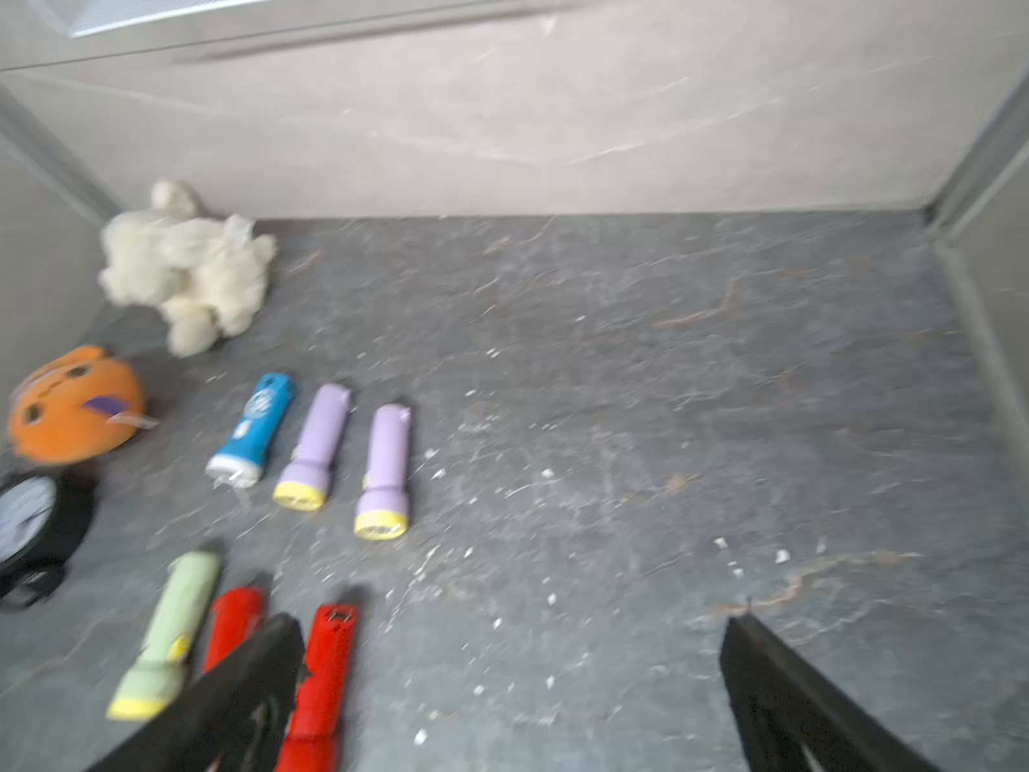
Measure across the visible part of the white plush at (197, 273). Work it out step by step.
Real size ≈ 21.0 cm
Edge pixels: (125, 212), (252, 320)
Size in the image = √((252 − 125)² + (320 − 212)²) = 167 px
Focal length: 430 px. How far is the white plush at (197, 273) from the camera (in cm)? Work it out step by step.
Depth = focal length × real size ÷ size in the image = 430 × 21.0 ÷ 167 = 54.1 cm
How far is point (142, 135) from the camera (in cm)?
59.8
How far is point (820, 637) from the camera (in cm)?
33.1
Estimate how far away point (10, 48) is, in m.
0.525
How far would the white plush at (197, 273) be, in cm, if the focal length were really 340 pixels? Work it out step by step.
Depth = focal length × real size ÷ size in the image = 340 × 21.0 ÷ 167 = 42.8 cm
